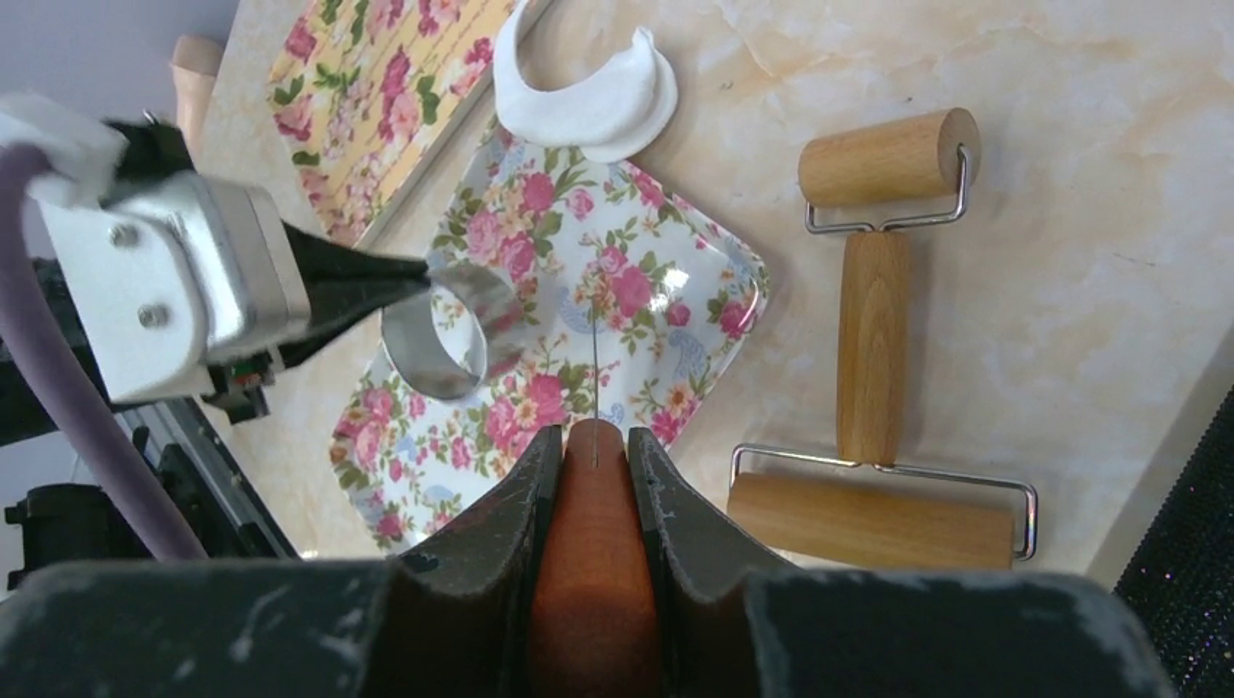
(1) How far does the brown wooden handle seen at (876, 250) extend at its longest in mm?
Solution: 89
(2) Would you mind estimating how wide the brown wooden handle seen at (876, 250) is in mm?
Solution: 24
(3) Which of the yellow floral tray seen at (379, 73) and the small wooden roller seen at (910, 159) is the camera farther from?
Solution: yellow floral tray
